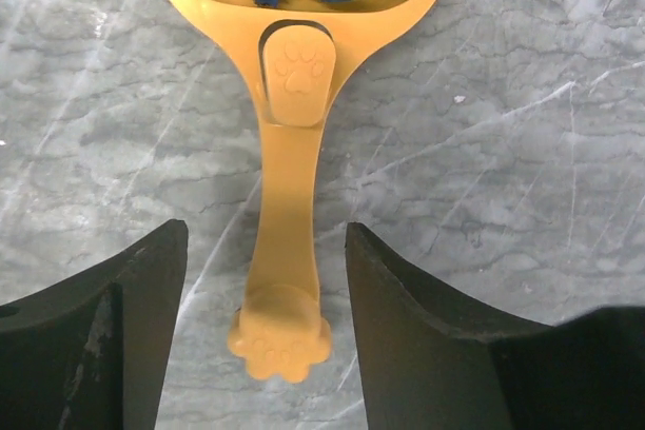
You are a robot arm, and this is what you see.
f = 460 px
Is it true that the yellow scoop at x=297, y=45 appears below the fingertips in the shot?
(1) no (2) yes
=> 1
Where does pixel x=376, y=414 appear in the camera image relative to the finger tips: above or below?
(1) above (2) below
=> 2
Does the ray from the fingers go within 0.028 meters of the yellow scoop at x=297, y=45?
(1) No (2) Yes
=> 1
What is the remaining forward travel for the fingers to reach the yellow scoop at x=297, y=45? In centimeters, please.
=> 2.7 centimeters
